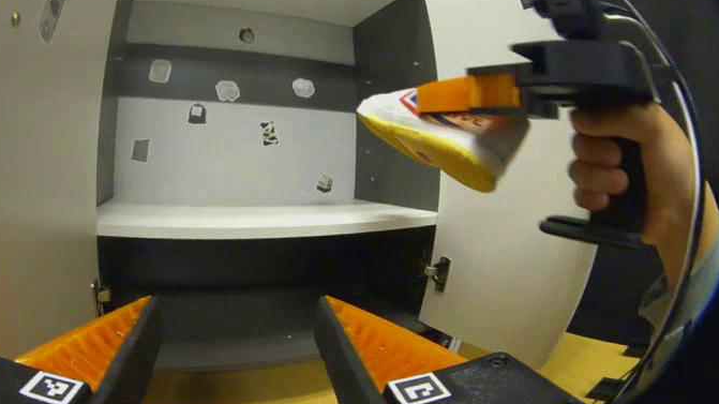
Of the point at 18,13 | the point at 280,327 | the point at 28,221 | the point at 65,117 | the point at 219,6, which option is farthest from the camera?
the point at 219,6

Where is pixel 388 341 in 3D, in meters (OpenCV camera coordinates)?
(0.015, 0.060, 0.122)

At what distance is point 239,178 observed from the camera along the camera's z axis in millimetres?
650

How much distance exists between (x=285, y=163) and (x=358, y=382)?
639mm

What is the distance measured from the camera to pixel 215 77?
0.586 meters

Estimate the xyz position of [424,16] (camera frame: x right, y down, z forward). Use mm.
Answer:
(137, -338, 499)

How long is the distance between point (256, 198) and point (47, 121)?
0.543 meters

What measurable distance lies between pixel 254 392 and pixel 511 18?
669 millimetres

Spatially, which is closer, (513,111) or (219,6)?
(513,111)

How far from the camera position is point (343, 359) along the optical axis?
112 millimetres

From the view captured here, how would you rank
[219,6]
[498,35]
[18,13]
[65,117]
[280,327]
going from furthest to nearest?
[219,6] > [280,327] > [498,35] > [65,117] > [18,13]

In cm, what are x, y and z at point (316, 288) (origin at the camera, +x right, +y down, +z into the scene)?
(-7.1, 18.5, 62.5)

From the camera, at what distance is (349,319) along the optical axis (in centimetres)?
13.9

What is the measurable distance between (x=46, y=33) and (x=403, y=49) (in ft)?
1.873

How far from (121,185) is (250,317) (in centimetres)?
37.4

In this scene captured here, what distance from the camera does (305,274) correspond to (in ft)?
2.257

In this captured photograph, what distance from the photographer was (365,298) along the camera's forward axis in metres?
0.596

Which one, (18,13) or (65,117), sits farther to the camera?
(65,117)

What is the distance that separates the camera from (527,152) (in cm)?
36.6

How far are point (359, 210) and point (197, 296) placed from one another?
12.28 inches

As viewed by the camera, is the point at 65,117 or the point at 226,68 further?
the point at 226,68

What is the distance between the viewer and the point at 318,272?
2.307ft

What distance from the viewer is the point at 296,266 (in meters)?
0.673
